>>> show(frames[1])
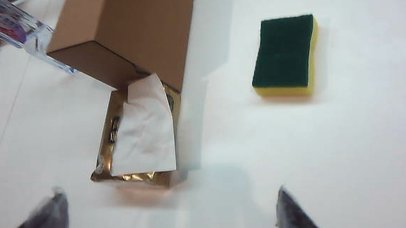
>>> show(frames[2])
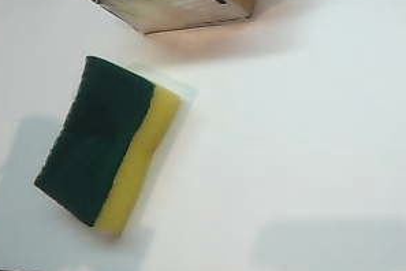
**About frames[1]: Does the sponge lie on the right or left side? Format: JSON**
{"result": "right"}

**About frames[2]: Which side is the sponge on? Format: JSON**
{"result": "left"}

